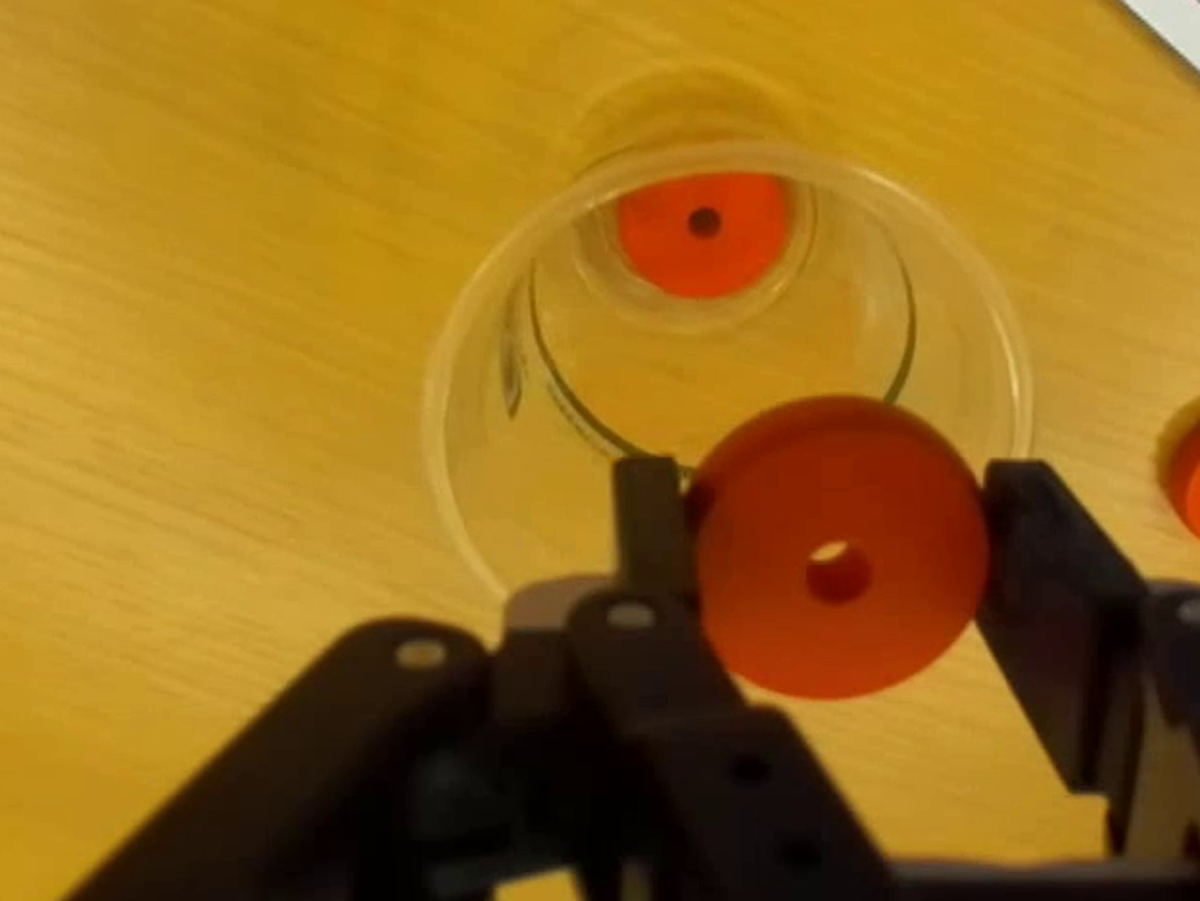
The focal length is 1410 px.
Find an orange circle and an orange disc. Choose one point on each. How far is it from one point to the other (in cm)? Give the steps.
Orange circle: at (699, 221), depth ≈ 29.5 cm
Orange disc: at (836, 510), depth ≈ 15.9 cm
Difference in the image plane ≈ 4.6 cm
Depth difference = 29.5 - 15.9 = 13.6 cm
Distance = √(difference in the image plane² + depth difference²) = √(4.6² + 13.6²) = 14.4 cm
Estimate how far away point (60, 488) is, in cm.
35.1
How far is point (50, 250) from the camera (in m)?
0.32
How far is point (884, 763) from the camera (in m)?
0.38
